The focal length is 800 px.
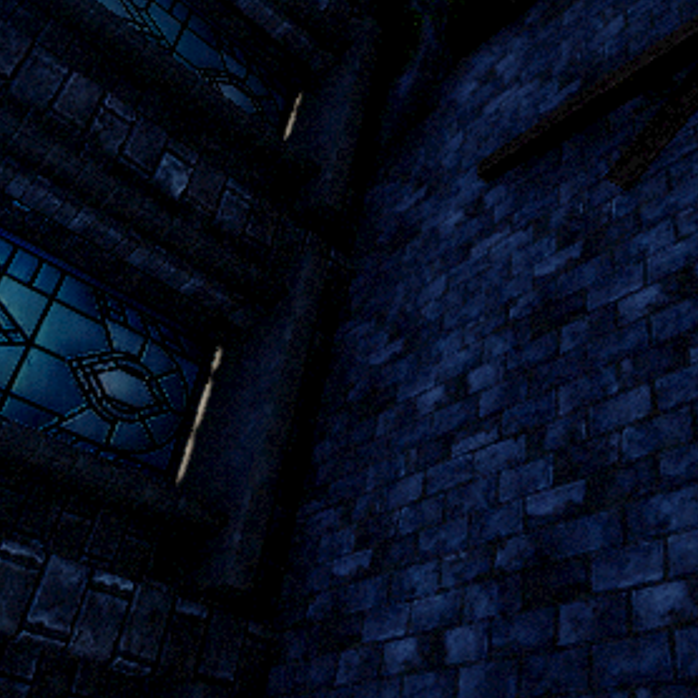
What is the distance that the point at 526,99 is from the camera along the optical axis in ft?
18.8

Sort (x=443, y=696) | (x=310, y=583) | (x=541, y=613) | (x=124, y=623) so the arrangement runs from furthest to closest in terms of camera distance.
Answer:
(x=310, y=583)
(x=124, y=623)
(x=443, y=696)
(x=541, y=613)

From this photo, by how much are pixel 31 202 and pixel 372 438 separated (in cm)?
254

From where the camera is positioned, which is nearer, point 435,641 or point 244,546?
point 435,641

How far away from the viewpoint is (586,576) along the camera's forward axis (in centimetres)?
332

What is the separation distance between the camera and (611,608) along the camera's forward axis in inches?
124

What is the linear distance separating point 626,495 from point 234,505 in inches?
94.0

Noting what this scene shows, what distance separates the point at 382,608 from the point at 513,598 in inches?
36.7

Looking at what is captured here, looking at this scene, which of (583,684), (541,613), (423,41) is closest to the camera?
(583,684)

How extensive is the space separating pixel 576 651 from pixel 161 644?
2363mm

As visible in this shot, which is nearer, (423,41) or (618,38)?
(618,38)

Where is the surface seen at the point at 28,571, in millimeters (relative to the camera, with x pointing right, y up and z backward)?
(-1552, -1108, -4255)

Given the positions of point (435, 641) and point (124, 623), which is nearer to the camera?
point (435, 641)

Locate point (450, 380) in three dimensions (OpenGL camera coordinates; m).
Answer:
(0.64, -0.19, -4.79)

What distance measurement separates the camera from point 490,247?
203 inches

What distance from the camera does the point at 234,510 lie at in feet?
15.8

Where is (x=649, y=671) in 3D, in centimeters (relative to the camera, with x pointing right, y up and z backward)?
(113, -121, -289)

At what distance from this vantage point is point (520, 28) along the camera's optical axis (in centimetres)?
634

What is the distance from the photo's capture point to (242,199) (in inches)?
241

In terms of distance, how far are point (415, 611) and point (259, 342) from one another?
7.59ft

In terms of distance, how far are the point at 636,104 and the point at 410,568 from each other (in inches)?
118

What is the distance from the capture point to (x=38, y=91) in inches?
211

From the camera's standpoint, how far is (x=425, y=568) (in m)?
4.17
